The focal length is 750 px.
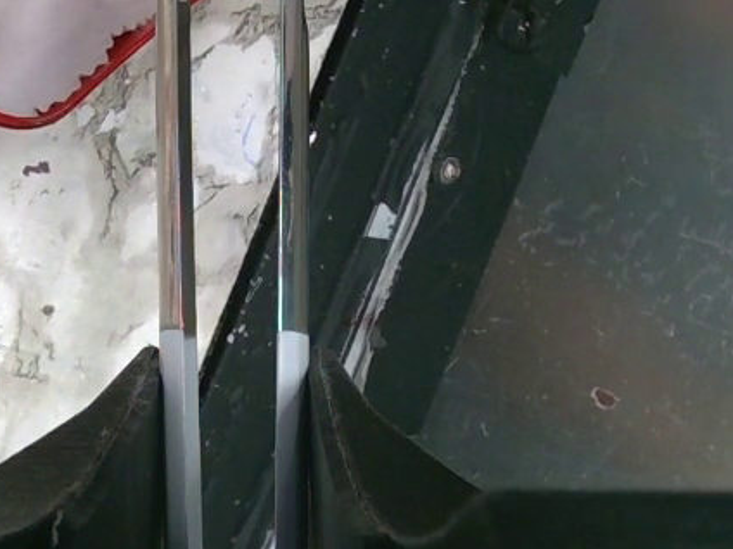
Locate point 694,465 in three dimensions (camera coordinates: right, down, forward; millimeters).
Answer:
(225, 133, 550)

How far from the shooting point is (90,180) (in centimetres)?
27.0

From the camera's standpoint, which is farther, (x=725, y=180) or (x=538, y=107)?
(x=725, y=180)

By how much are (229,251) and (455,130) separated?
12.6 cm

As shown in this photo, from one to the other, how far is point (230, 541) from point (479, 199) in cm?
20.3

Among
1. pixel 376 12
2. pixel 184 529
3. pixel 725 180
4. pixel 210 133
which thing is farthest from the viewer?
pixel 725 180

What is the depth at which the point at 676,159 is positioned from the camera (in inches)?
18.13

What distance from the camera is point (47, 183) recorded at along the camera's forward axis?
26.1 cm

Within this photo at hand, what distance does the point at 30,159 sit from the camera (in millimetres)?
255

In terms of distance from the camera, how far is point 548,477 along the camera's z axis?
0.462 m

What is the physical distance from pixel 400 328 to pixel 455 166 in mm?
82

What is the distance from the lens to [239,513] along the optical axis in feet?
1.119

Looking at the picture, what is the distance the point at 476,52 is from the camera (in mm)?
357

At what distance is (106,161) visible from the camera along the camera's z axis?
10.68 inches

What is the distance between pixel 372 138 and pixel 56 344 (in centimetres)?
16.2

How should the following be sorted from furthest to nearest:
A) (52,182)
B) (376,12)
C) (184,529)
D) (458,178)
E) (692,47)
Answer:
1. (692,47)
2. (458,178)
3. (376,12)
4. (52,182)
5. (184,529)

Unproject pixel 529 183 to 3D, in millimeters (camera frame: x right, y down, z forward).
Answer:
(82, -47, 397)

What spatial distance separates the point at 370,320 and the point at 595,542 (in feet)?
1.061

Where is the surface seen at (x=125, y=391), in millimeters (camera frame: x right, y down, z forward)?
(-38, 18, 113)

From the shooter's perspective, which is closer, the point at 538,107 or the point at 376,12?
the point at 376,12

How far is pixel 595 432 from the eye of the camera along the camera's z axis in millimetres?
479

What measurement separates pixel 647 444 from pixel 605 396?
0.211ft
